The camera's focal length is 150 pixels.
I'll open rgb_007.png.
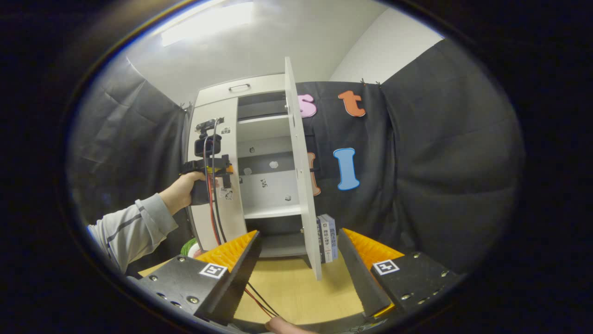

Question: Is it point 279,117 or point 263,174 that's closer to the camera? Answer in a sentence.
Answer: Point 279,117 and point 263,174 differ in depth, and the closer of them is point 279,117.

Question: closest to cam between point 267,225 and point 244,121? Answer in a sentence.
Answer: The nearer to the camera, of point 267,225 and point 244,121, is point 244,121.

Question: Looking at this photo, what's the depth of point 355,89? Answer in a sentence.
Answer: Looking through the camera, point 355,89 is about 41 centimetres away.

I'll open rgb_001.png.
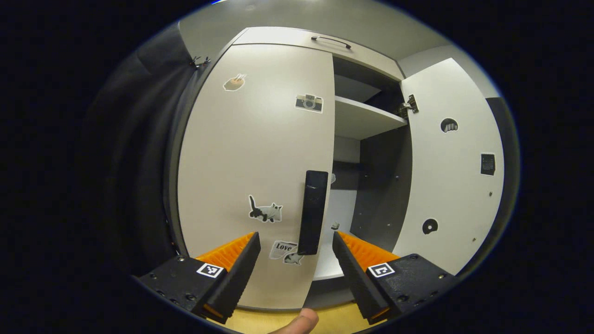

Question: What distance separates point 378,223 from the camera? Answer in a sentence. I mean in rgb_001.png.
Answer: The estimated depth of point 378,223 from the camera is 39 centimetres.

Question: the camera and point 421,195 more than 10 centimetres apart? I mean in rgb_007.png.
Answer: yes

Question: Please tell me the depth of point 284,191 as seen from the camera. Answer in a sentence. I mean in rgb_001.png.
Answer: In camera coordinates, point 284,191 has a depth of 21 centimetres.

